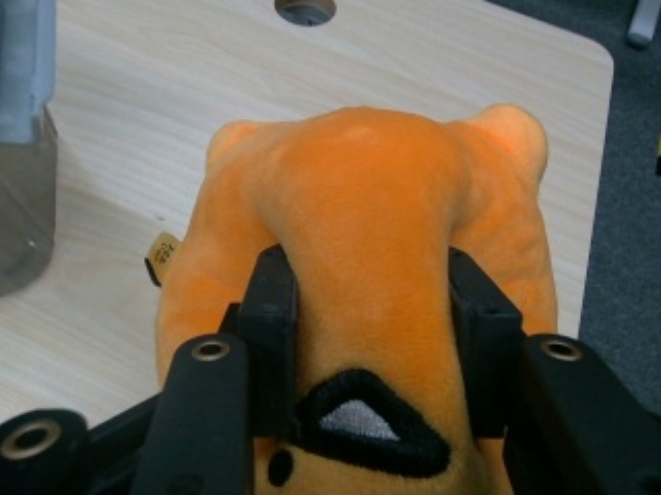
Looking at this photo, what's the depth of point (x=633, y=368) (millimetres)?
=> 922 millimetres.
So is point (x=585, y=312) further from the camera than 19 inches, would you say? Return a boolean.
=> True
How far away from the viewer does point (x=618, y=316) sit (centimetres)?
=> 96.8 centimetres.
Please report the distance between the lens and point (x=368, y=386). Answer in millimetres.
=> 74 millimetres.
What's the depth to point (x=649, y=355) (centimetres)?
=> 93.9 centimetres.
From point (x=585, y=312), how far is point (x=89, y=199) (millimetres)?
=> 994 millimetres.
